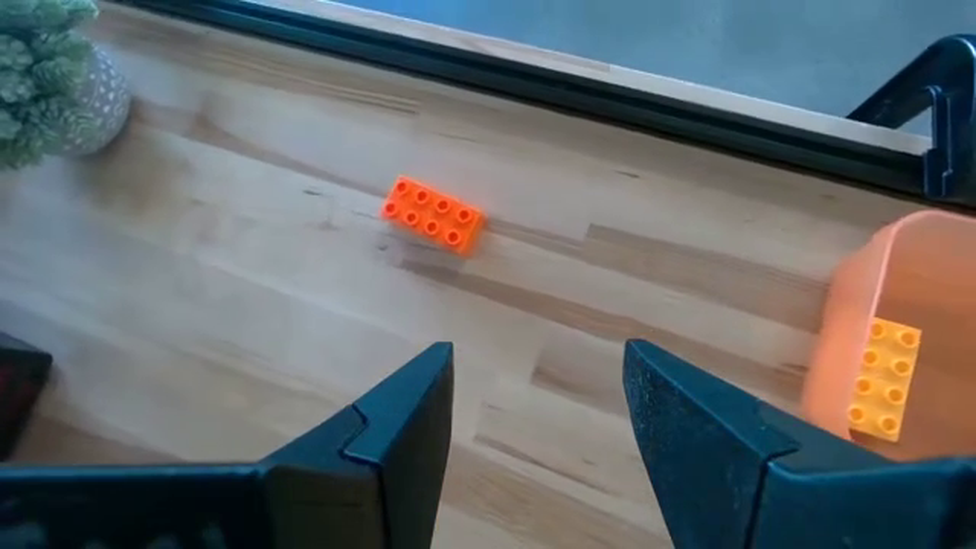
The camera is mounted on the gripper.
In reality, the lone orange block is 1.2 inches wide.
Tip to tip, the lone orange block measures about 2.7 inches.
